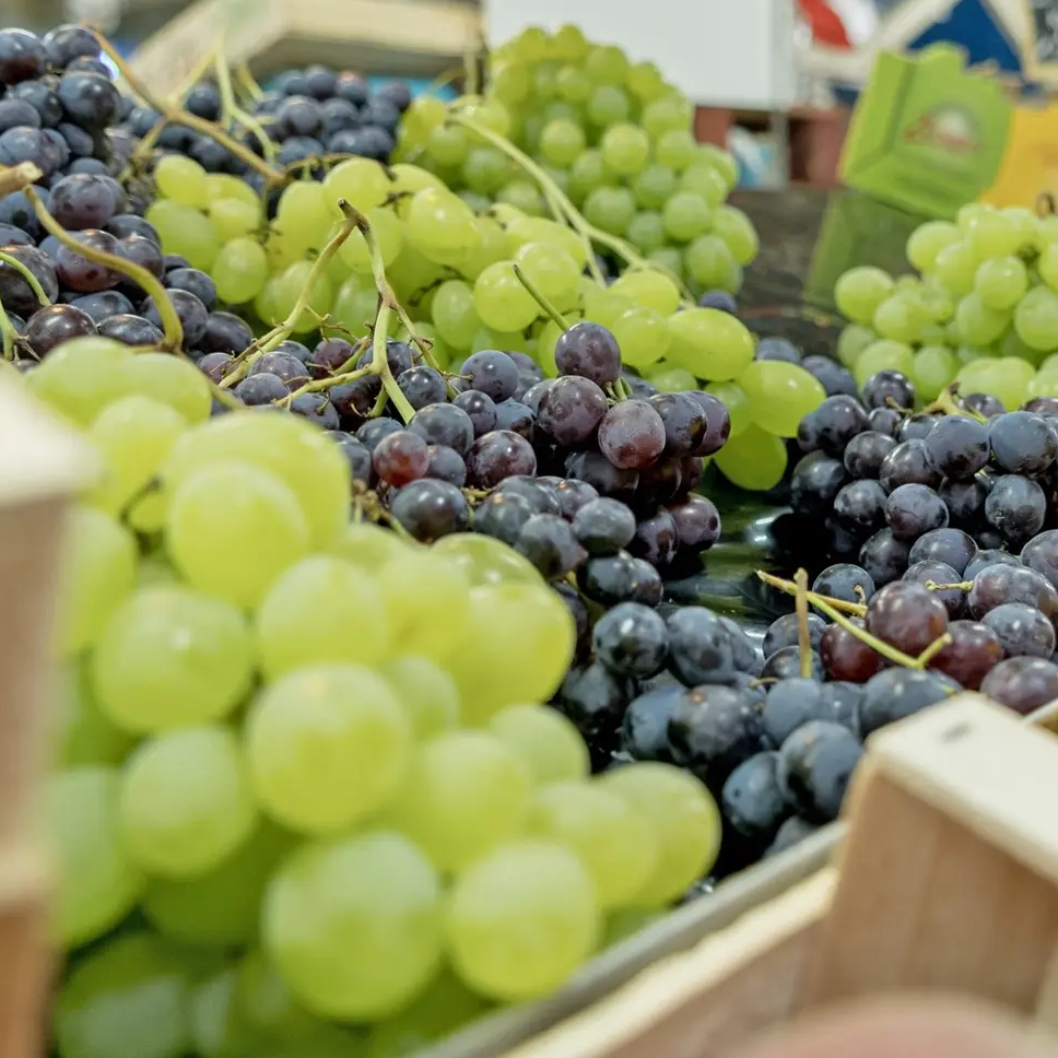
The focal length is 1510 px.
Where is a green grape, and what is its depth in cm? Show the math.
Pixel: (355, 925)
Edge pixels: (347, 1021), (362, 834)
Apparent span = sqrt((362 - 347)**2 + (1021 - 834)**2) = 188 px
Physical span ~ 2.4 cm
Distance = focal length * physical span / apparent span = 1510 * 2.4 / 188 = 19.3 cm
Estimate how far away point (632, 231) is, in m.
0.508
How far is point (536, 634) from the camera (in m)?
0.231
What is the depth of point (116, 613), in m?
0.202
